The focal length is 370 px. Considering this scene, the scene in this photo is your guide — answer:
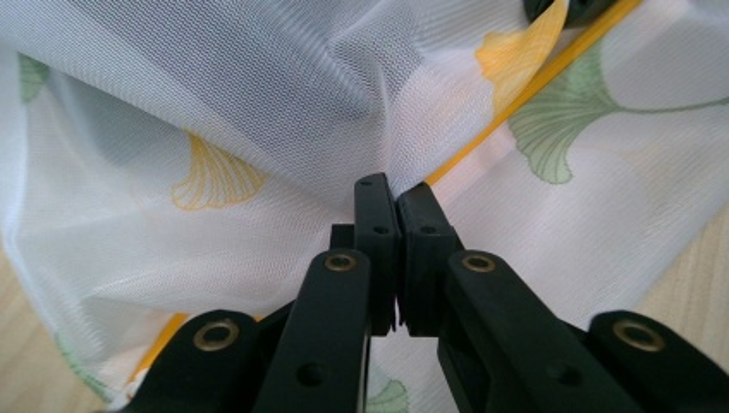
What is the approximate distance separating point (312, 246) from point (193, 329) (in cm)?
6.9

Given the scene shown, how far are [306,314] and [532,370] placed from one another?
35mm

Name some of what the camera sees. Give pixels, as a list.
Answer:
- mesh bag [258, 112]

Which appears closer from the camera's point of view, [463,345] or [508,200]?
[463,345]

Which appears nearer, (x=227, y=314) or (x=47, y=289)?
(x=227, y=314)

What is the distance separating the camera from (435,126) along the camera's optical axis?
12.0cm

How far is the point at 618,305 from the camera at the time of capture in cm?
12.2

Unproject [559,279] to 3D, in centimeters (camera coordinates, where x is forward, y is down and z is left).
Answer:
(11.8, 2.3, -6.2)

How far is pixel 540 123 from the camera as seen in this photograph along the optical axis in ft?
0.435

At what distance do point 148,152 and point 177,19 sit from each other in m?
0.057

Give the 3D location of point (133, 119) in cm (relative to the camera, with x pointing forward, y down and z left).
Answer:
(13.4, -3.1, 8.4)

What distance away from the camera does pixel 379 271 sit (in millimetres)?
83

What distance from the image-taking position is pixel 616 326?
2.44 inches

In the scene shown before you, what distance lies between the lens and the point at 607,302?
123 millimetres

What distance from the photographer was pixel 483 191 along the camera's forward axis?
13.0 centimetres

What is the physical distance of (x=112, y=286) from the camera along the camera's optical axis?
122 millimetres

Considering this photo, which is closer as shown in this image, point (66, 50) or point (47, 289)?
point (66, 50)
